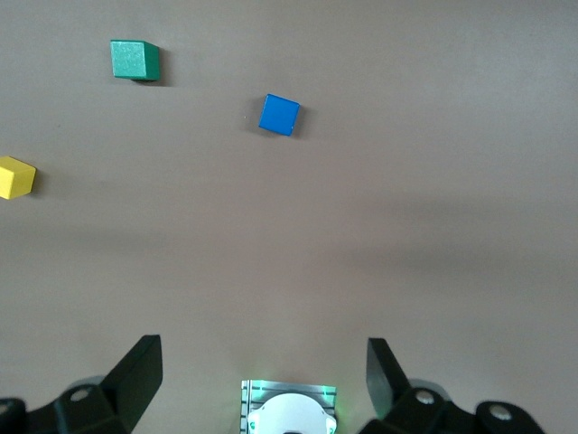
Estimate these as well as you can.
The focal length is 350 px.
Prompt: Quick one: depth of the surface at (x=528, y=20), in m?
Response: roughly 0.508 m

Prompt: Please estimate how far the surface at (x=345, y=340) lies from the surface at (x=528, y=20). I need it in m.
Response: roughly 0.606 m

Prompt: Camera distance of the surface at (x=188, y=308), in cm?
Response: roughly 66.8 cm

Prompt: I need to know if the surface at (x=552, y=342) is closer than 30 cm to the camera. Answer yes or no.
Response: no

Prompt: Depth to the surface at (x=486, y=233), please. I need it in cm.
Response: roughly 60.8 cm

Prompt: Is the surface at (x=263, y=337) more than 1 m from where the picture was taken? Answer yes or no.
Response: no

